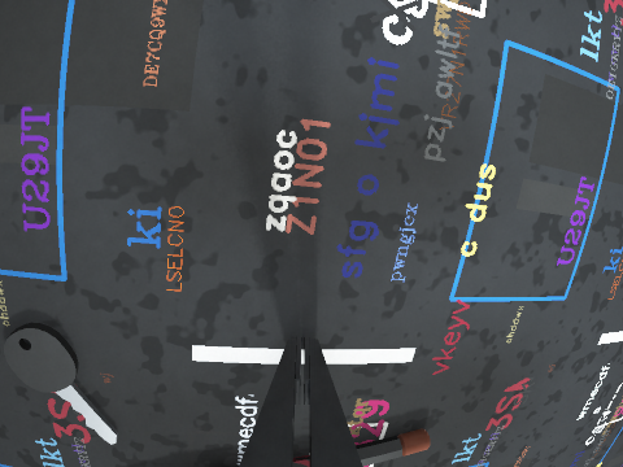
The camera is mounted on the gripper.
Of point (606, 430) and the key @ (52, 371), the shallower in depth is the key @ (52, 371).
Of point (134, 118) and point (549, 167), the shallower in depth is point (134, 118).
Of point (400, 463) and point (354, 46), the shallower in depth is point (354, 46).
